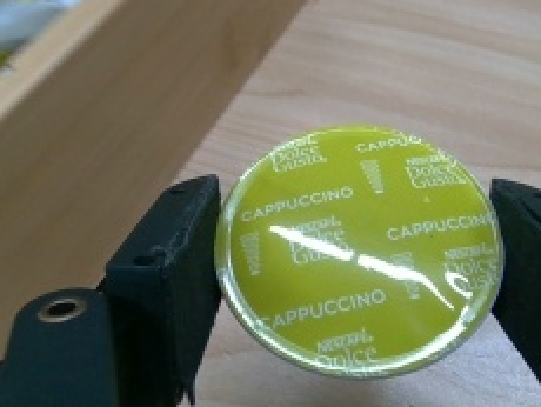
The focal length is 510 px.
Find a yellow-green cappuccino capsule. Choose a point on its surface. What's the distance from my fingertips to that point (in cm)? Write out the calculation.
Where the fingertips would meet: at (352, 229), depth ≈ 11.2 cm
Yellow-green cappuccino capsule: at (358, 245), depth ≈ 8.2 cm
Ahead = object depth − fingertip depth = 8.2 − 11.2 = -3.0 cm
Right of the fingertips ≈ -0.1 cm
Down from the fingertips ≈ 0.1 cm
Straight-line distance = √(ahead² + right² + down²) = √((-3.0)² + (-0.1)² + 0.1²) = 3.0 cm
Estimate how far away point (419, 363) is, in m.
0.075
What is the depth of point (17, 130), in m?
0.125
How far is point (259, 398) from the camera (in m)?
0.152
